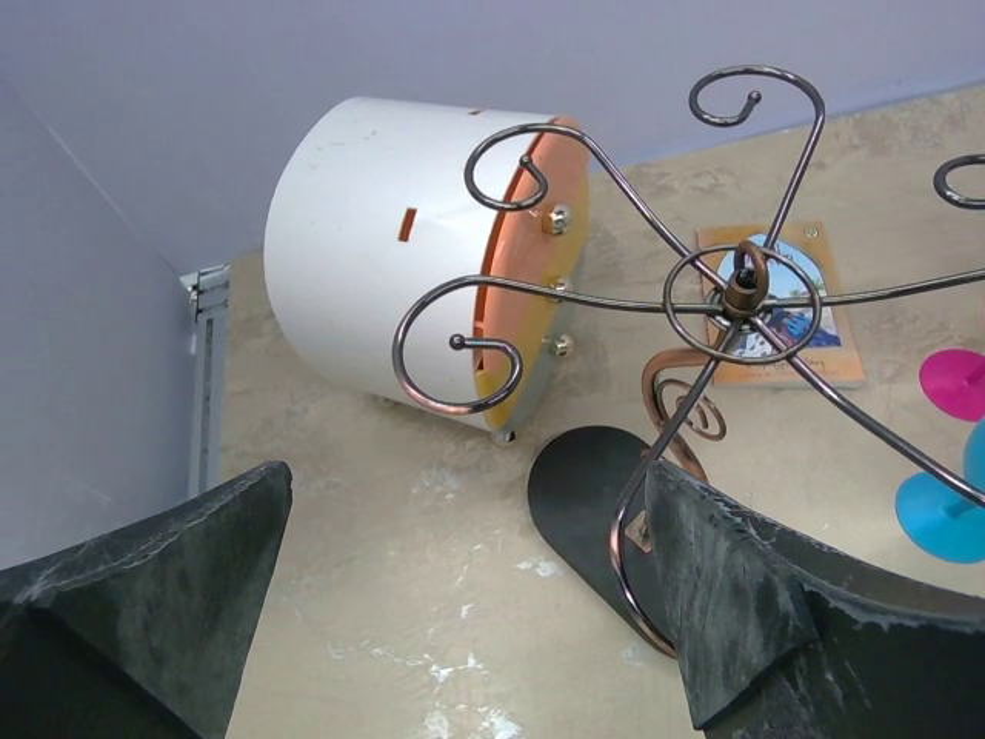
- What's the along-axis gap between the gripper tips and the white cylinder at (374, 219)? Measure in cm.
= 25.0
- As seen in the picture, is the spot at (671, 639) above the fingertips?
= no
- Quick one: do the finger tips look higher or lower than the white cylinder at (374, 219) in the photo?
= lower
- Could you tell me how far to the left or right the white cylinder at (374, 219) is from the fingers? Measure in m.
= 0.070 to the left
